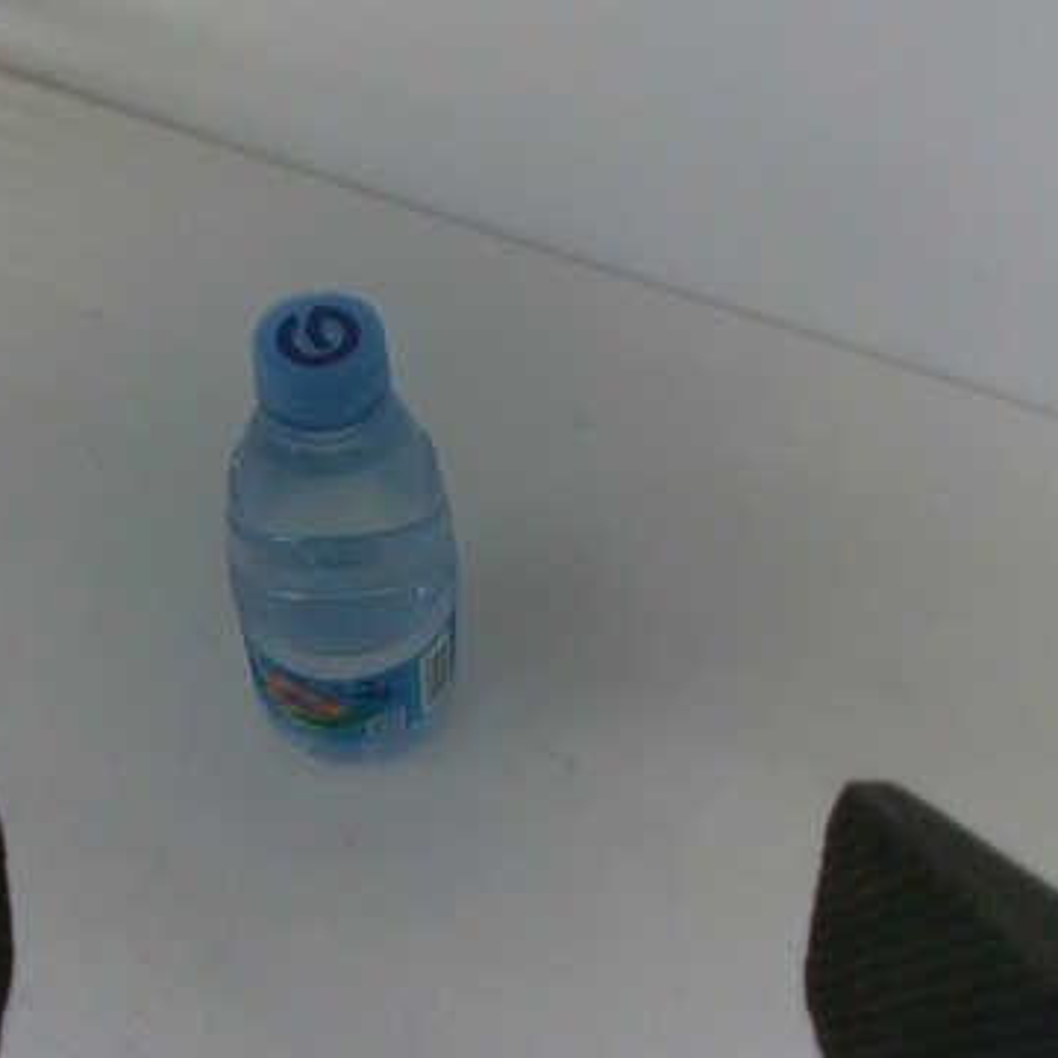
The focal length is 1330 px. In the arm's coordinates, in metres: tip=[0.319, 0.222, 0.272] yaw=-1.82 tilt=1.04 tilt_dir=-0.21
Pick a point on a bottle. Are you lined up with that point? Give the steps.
Bottle: at (342, 533)
Where the gripper would land if it went straight down: below the picture
Error right in the picture ≈ -0.015 m
Error up in the picture ≈ 0.154 m
Picture right, in the arm's axes = (cos(yaw), sin(yaw)) = (cos(-1.82), sin(-1.82)) = (-0.247, -0.969)
Picture up, in the arm's axes = (-sin(yaw), cos(yaw)) = (0.969, -0.247)
Move = error right × picture right + error up × picture up = -0.015 × (-0.247, -0.969) + 0.154 × (0.969, -0.247) = (0.153, -0.024) m
Target = tip + move = (0.319, 0.222) + (0.153, -0.024) = (0.472, 0.198) m
Length of the move = √(0.153² + (-0.024)²) = 0.155 m
Lined up (within 0.02 m)? 0.155 ≥ 0.02, so no
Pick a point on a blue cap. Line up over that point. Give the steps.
Blue cap: at (321, 362)
Where the gripper would land if it went straight down: below the picture
Error right in the picture ≈ -0.017 m
Error up in the picture ≈ 0.160 m
Picture right, in the arm's axes = (cos(yaw), sin(yaw)) = (cos(-1.82), sin(-1.82)) = (-0.247, -0.969)
Picture up, in the arm's axes = (-sin(yaw), cos(yaw)) = (0.969, -0.247)
Move = error right × picture right + error up × picture up = -0.017 × (-0.247, -0.969) + 0.160 × (0.969, -0.247) = (0.159, -0.023) m
Target = tip + move = (0.319, 0.222) + (0.159, -0.023) = (0.478, 0.199) m
Length of the move = √(0.159² + (-0.023)²) = 0.161 m
Already lined up (within 0.02 m)? 0.161 ≥ 0.02, so no
